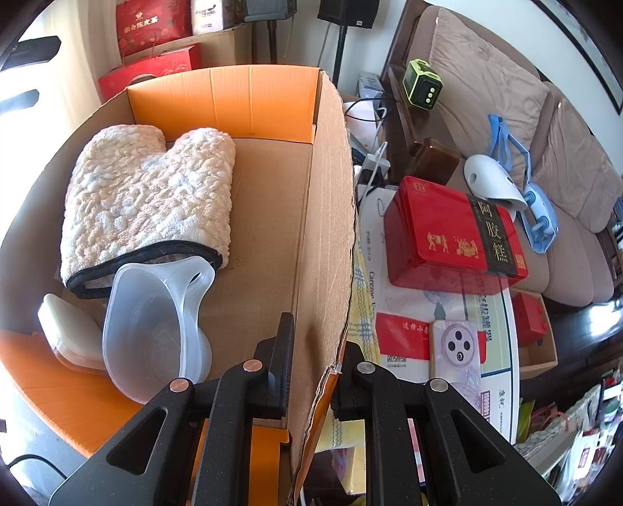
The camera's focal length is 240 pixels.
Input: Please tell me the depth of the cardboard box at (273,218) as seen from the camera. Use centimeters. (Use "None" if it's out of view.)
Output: approximately 20 cm
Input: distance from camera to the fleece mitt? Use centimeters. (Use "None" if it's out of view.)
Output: approximately 15 cm
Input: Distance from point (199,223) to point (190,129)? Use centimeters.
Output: approximately 18 cm
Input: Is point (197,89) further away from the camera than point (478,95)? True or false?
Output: false
